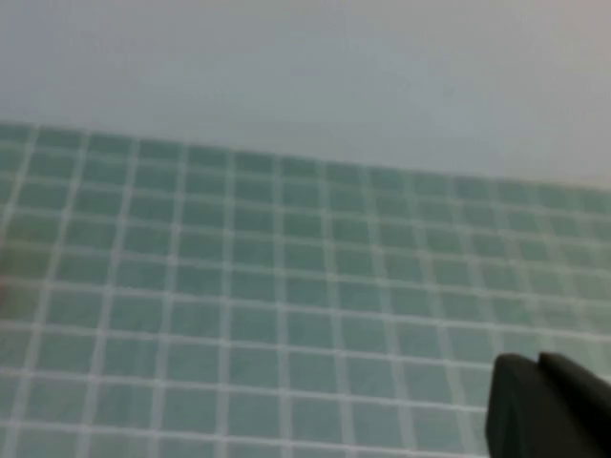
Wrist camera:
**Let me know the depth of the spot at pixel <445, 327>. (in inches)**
19.9

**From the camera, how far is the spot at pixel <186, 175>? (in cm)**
55.2

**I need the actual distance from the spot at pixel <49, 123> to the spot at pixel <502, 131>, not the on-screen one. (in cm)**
43.5

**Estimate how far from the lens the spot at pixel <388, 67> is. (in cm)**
50.4

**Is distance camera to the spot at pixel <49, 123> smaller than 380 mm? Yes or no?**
No.

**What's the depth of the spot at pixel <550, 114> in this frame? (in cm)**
55.3

